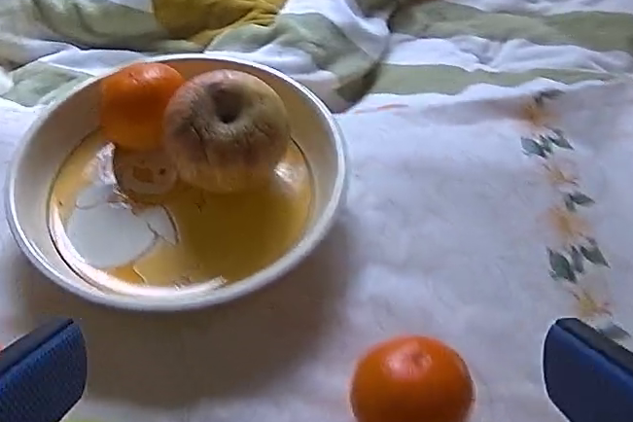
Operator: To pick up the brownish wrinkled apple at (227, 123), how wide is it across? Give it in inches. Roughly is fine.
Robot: Approx. 3 in
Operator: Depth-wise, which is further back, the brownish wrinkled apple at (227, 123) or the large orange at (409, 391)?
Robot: The brownish wrinkled apple
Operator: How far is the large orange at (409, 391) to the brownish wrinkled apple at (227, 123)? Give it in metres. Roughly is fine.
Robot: Approx. 0.17 m
